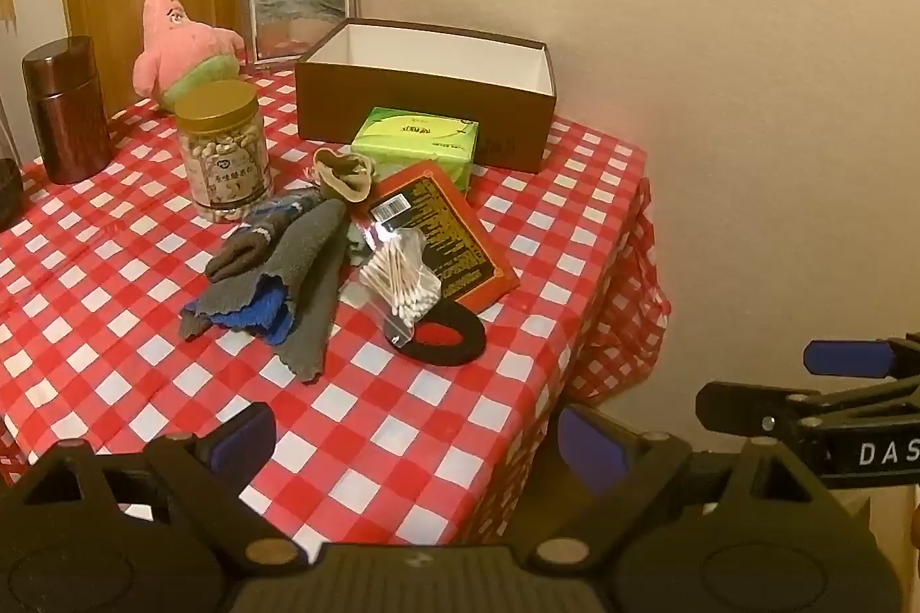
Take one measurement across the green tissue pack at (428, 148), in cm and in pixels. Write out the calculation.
Actual span ≈ 13.1 cm
Edge pixels: (356, 135), (473, 157)
Apparent span = √((473 − 356)² + (157 − 135)²) = 119 px
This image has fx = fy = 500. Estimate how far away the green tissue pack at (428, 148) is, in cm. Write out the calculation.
Distance from the camera = focal length × actual span ÷ apparent span = 500 × 13.1 ÷ 119 = 55.0 cm
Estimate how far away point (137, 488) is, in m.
0.077
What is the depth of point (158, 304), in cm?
43.7
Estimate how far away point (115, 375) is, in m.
0.372
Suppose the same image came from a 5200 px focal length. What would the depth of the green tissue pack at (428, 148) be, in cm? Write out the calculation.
Distance from the camera = focal length × actual span ÷ apparent span = 5200 × 13.1 ÷ 119 = 572.4 cm
